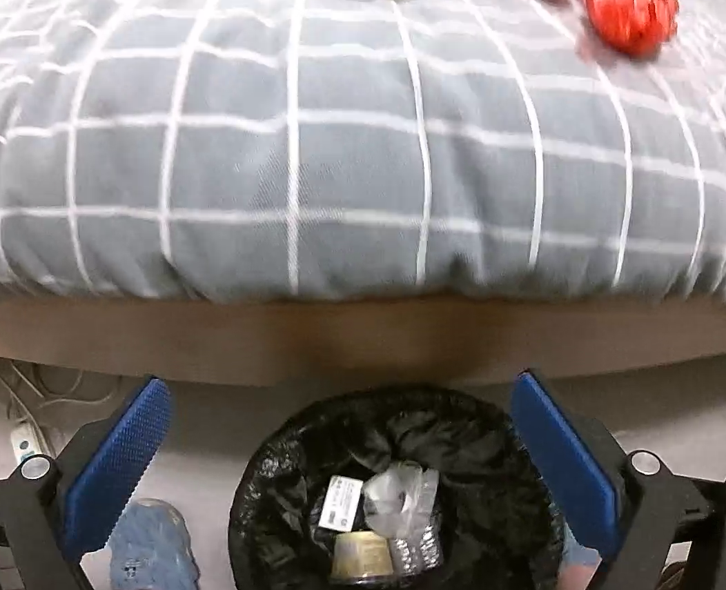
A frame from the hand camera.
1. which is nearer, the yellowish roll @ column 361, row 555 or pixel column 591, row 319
pixel column 591, row 319
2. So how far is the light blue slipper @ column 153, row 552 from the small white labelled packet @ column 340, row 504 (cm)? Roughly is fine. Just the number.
27
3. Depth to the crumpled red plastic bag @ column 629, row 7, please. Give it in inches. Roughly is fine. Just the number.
6
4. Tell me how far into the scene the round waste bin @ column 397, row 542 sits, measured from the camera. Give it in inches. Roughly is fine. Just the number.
19
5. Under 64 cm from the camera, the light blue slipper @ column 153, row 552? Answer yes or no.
yes
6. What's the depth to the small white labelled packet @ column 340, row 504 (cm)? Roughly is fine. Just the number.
48
